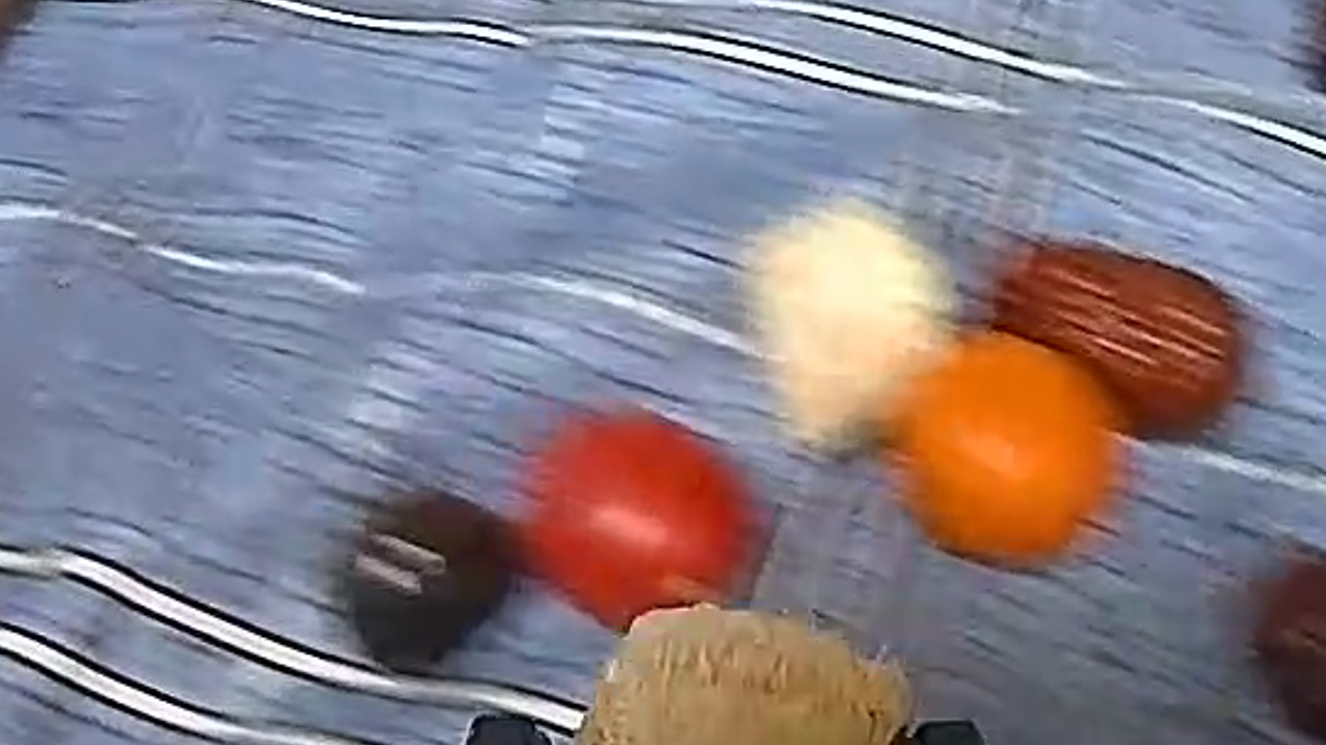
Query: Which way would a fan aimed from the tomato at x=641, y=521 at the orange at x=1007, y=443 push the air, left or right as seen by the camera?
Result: Right.
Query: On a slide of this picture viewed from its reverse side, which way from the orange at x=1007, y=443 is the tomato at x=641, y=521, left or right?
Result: Right.
